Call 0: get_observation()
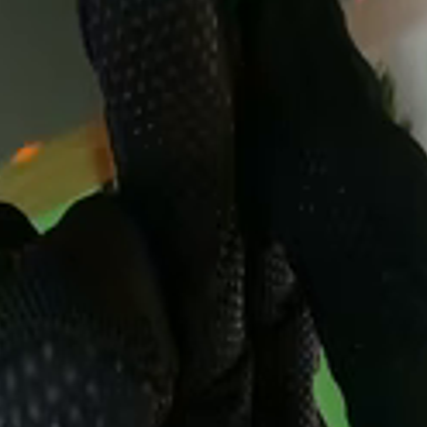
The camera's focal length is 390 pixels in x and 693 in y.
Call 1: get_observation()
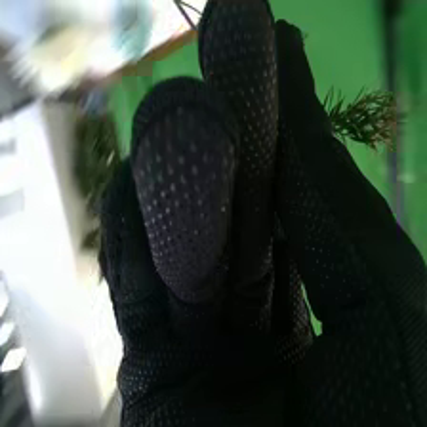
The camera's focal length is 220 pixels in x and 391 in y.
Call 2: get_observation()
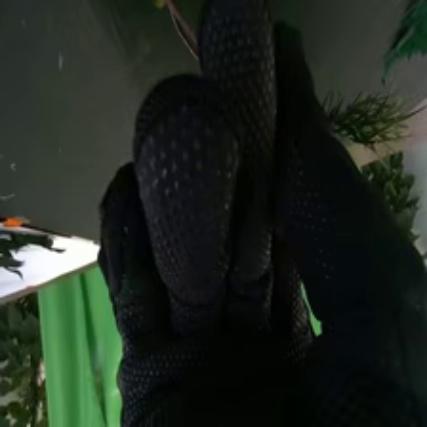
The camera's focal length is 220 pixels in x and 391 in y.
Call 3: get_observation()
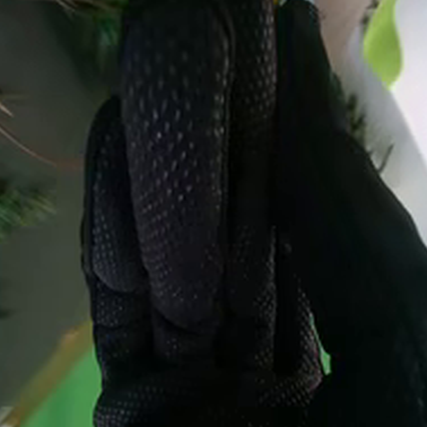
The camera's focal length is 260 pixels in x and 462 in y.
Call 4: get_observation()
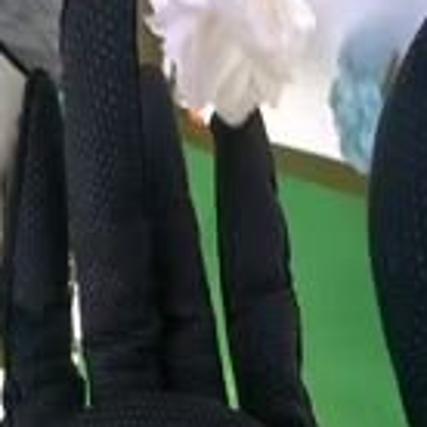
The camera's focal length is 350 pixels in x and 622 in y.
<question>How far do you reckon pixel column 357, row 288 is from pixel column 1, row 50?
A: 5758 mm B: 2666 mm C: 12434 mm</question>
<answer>B</answer>
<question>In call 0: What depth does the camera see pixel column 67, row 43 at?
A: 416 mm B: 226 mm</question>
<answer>B</answer>
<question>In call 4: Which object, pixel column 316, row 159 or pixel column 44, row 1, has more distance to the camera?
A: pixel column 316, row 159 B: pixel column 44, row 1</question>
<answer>B</answer>
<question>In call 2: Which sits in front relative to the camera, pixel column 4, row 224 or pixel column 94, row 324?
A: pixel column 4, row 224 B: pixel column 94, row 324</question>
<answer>A</answer>
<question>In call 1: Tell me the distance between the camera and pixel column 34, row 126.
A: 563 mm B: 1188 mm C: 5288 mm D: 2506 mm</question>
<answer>D</answer>
